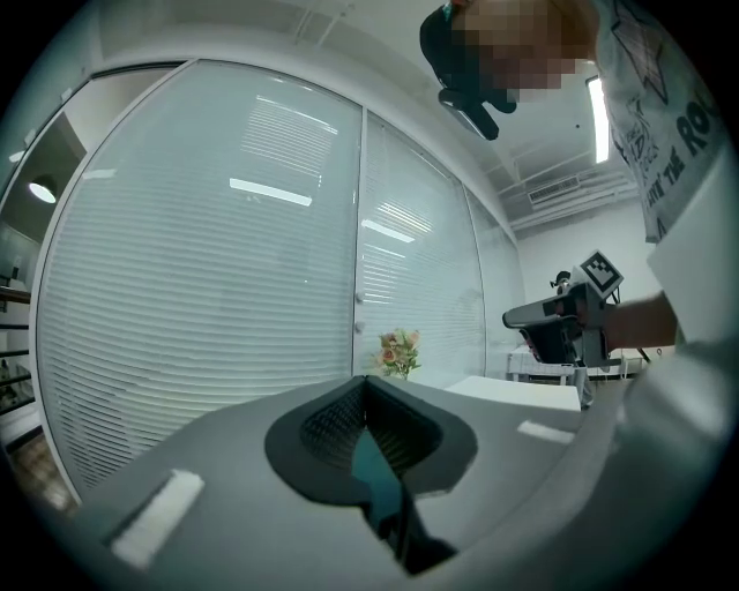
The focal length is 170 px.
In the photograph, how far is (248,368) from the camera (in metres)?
0.375

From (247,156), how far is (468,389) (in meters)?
1.314

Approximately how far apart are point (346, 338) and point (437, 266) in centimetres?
60.5

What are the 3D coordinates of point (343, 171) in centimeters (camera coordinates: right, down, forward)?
(-8.7, -49.3, 61.7)

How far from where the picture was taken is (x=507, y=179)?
2051mm

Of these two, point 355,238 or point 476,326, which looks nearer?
point 355,238

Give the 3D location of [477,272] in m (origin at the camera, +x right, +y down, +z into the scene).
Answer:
(0.827, -0.145, 1.141)

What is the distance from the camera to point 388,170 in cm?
77.4

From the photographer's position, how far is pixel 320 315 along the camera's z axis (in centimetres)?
50.5

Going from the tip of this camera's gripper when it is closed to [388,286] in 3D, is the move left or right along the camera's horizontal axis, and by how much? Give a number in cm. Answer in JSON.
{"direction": "right", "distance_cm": 8.2}

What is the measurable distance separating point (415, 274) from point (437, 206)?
555mm

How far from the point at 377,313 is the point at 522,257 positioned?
3275 millimetres

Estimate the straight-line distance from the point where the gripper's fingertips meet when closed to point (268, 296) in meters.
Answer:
0.418

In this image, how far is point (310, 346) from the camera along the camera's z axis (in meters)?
0.475

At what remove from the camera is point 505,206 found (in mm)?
2384

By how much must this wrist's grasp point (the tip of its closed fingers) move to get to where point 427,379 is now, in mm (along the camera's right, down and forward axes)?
(275, 338, 598)

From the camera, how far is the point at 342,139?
63.7 cm

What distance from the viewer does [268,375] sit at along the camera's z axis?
40.0 centimetres

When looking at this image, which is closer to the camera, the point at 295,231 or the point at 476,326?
the point at 295,231

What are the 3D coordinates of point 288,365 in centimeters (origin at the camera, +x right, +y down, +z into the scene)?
(-21.1, 20.0, 43.3)

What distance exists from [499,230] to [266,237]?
8.030ft

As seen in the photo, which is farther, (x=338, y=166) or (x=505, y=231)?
(x=505, y=231)

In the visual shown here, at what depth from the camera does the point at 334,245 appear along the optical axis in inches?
22.04

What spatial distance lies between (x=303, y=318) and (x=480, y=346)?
1161mm

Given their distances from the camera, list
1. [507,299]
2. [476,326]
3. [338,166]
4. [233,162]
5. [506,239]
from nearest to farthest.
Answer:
[233,162], [338,166], [476,326], [507,299], [506,239]

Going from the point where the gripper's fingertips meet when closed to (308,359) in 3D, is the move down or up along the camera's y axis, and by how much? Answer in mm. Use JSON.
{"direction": "down", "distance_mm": 140}

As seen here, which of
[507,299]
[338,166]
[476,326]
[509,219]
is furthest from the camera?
[509,219]
